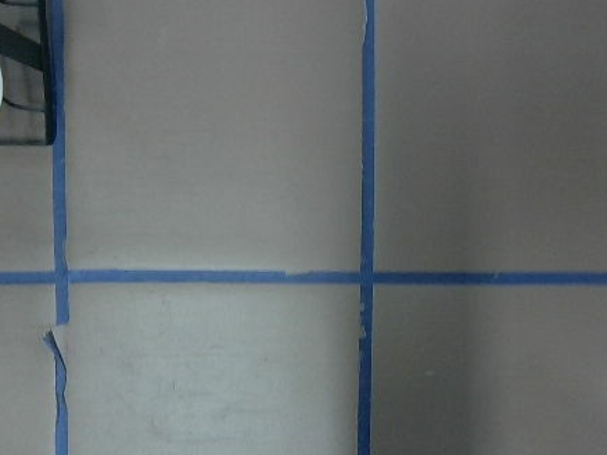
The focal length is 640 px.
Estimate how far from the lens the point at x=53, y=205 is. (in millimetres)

502 millimetres

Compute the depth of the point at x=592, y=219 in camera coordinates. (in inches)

19.7 inches

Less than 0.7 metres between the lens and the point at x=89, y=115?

yes

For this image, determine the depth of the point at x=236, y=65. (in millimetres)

503 millimetres

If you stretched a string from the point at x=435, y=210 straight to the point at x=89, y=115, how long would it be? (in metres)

0.280 metres

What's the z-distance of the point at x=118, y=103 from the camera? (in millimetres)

503 millimetres

